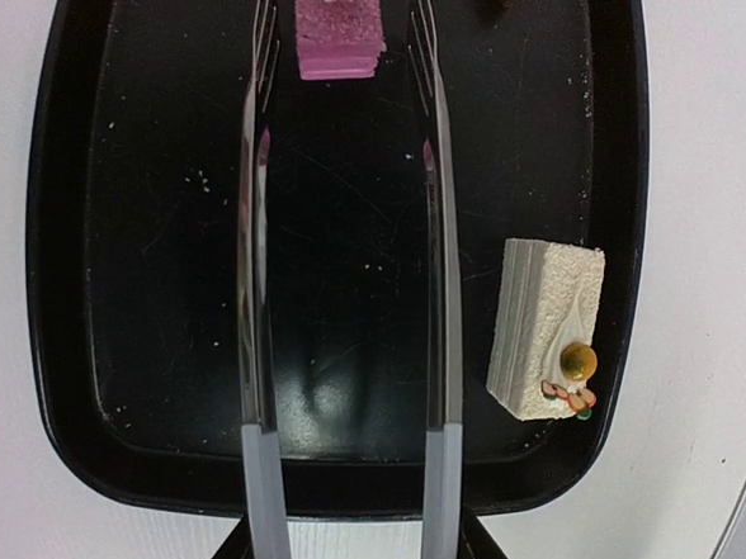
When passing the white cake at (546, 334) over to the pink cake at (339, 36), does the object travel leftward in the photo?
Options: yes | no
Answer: yes
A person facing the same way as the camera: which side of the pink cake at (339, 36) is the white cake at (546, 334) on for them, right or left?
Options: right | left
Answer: right
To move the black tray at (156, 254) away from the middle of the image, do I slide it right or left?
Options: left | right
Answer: left
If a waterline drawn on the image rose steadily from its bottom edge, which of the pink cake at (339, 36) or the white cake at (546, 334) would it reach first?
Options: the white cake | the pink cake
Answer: the white cake
